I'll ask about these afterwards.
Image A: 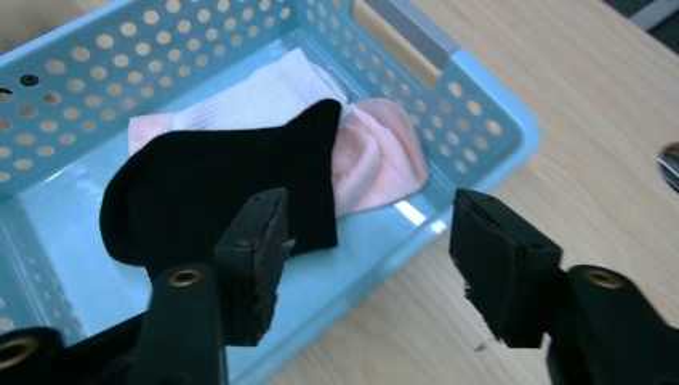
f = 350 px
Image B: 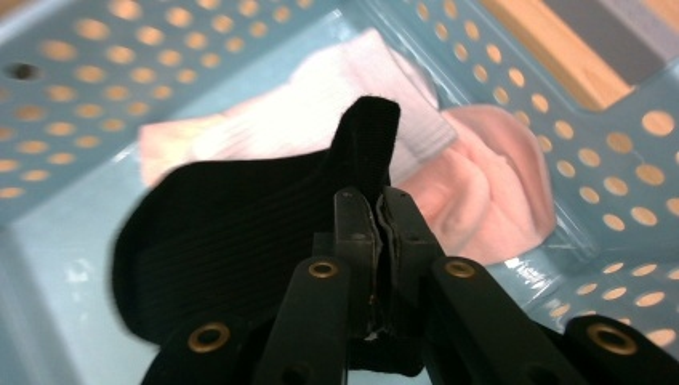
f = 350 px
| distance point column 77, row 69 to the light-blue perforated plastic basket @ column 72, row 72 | 0.1 inches |
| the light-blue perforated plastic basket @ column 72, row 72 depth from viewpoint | 5.6 inches |
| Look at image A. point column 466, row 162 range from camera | 8.6 inches |
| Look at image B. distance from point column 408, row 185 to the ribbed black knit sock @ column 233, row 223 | 3.2 inches |
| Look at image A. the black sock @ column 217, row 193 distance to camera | 8.2 inches |
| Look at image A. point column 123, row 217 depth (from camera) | 8.1 inches |
